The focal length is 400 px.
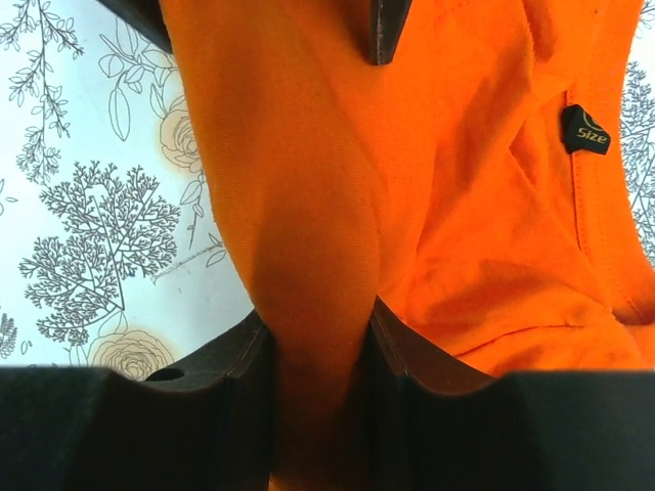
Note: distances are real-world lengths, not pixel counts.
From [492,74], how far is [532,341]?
0.103m

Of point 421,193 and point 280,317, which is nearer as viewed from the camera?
point 280,317

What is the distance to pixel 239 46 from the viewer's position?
102mm

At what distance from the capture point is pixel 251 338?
9.7 centimetres

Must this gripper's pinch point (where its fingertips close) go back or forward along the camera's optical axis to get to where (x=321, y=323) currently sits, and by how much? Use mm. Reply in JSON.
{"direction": "back", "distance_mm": 44}

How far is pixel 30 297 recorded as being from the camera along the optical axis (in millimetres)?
173

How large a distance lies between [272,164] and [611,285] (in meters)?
0.144

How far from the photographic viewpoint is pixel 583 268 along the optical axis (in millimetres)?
154

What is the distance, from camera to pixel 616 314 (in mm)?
160

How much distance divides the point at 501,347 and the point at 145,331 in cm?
14.8

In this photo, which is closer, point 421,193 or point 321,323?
point 321,323

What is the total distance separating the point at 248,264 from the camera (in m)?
0.108

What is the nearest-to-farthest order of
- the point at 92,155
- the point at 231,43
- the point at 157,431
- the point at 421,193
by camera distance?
1. the point at 157,431
2. the point at 231,43
3. the point at 421,193
4. the point at 92,155

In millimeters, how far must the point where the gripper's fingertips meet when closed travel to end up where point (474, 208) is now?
67

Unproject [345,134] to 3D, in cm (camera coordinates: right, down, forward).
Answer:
(0.5, -3.2, 11.0)

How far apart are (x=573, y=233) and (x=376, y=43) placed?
11.0 cm

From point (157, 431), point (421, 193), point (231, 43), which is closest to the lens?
point (157, 431)

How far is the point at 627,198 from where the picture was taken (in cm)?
15.8

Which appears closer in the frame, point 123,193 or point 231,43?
point 231,43

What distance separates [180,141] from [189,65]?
62mm

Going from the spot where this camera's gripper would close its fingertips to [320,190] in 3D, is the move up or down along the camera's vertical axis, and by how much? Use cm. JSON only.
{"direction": "up", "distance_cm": 3.4}

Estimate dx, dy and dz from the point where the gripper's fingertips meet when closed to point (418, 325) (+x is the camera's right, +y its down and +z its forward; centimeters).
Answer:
(3.7, 1.1, 0.9)

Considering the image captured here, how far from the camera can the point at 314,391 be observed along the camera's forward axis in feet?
0.350

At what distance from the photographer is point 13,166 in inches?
6.50

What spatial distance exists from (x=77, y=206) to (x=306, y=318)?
0.123m

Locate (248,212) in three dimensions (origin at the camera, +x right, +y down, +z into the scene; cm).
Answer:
(-2.1, -1.0, 10.5)

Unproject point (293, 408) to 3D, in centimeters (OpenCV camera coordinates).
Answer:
(-0.9, 4.3, 10.8)
